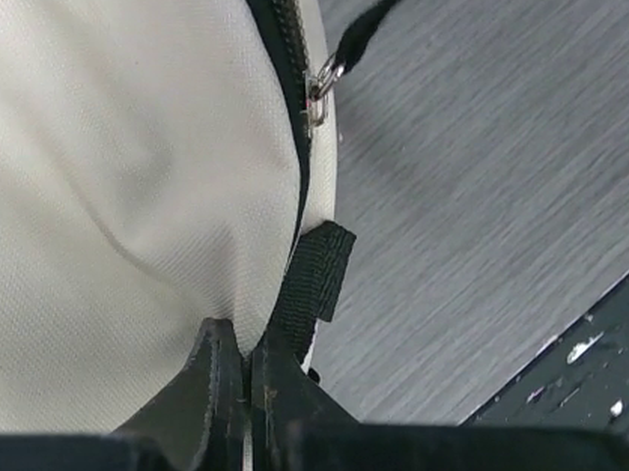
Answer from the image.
Please estimate how far the cream fabric at [30, 157] lies from pixel [208, 318]. Measure in mm. Tell me briefly.
That's roughly 64 mm.
Which has the larger depth value, pixel [358, 206] or pixel [18, 387]? Tell me briefly.
pixel [358, 206]
Is pixel [420, 408] further back in the scene than the cream fabric at [30, 157]?
yes
does pixel [428, 86] sit closer to the lens than the black zipper at [282, 9] does
no
What depth would a depth sensor at the camera report for pixel [525, 202] in mm? Tell me briefly.
217 mm from the camera.
